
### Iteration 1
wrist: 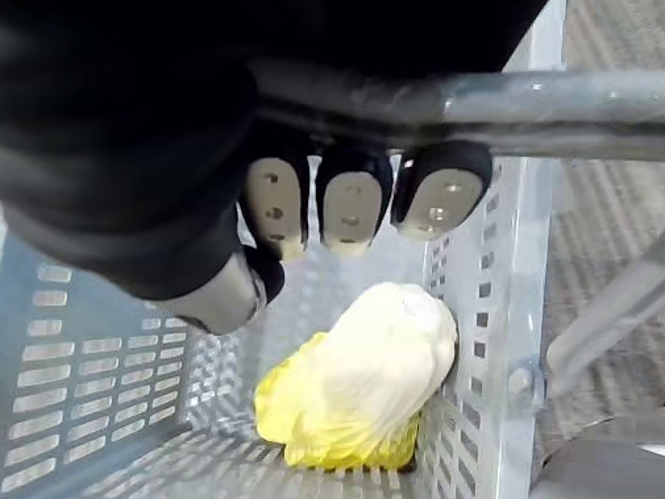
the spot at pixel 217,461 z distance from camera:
30 cm

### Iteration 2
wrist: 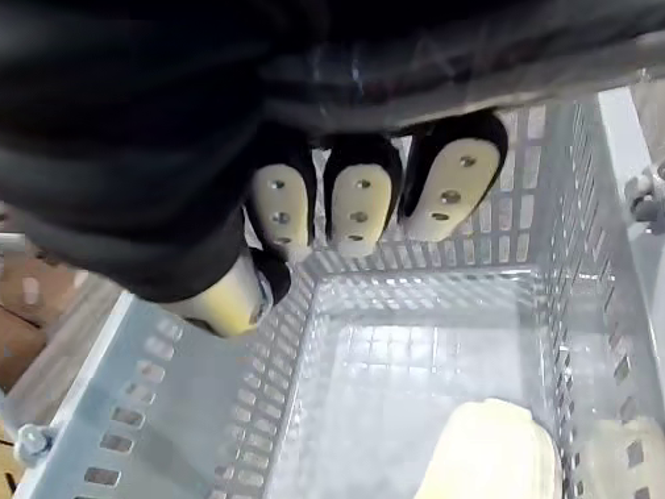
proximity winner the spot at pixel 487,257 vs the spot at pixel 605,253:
the spot at pixel 605,253
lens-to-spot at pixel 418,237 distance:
11 cm

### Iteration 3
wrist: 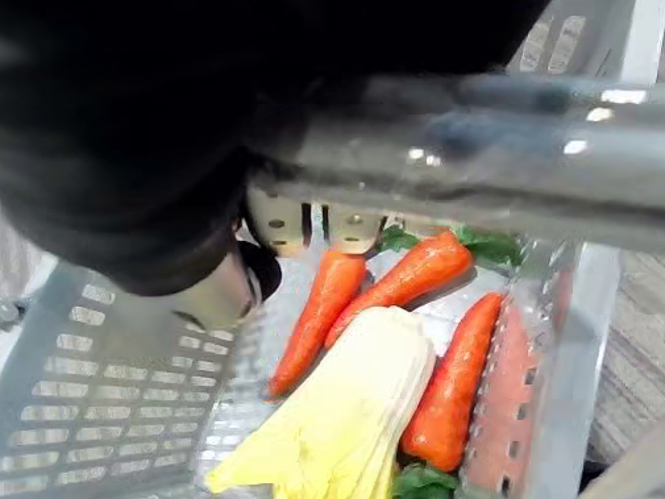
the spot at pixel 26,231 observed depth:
6 cm
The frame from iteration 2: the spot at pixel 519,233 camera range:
33 cm
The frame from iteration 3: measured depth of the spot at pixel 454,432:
26 cm
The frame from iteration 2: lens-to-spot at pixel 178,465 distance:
23 cm
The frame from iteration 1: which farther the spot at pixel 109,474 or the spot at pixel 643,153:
the spot at pixel 109,474
